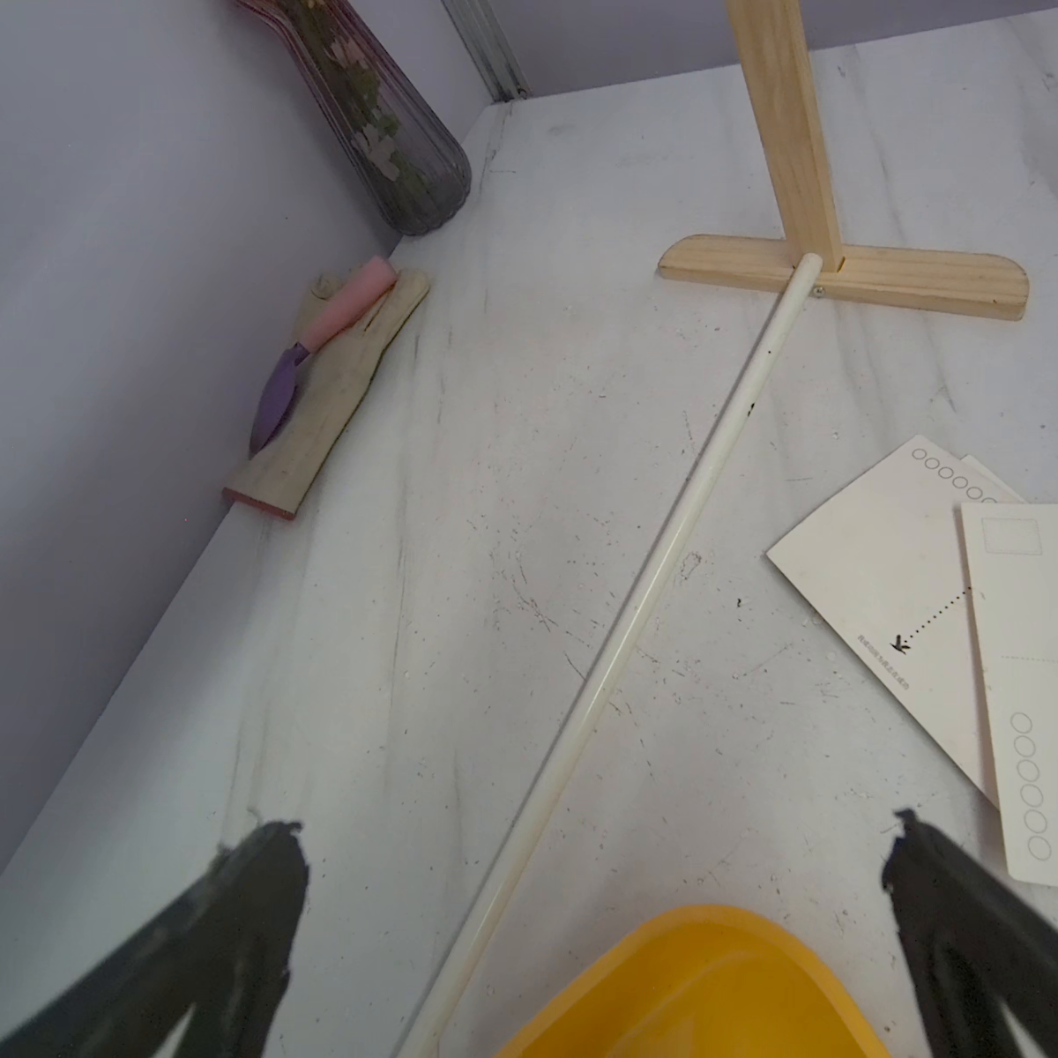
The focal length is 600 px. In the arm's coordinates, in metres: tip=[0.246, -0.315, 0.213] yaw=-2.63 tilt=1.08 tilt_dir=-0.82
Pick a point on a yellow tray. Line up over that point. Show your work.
Yellow tray: at (688, 979)
Spot straight below the gripper: (796, 895)
Gap right in the image ≈ -0.045 m
Gap up in the image ≈ -0.027 m
Image right, in the arm's axes = (cos(yaw), sin(yaw)) = (cos(-2.63), sin(-2.63)) = (-0.872, -0.490)
Image up, in the arm's axes = (-sin(yaw), cos(yaw)) = (0.490, -0.872)
Move = gap right * image right + gap up * image up = -0.045 * (-0.872, -0.490) + (-0.027) * (0.490, -0.872) = (0.026, 0.046) m
Goal = tip + move = (0.246, -0.315) + (0.026, 0.046) = (0.272, -0.269) m
Length of the move = sqrt(0.026^2 + 0.046^2) = 0.053 m
Lined up to begin with (within 0.02 m)? 0.053 >= 0.02, so no
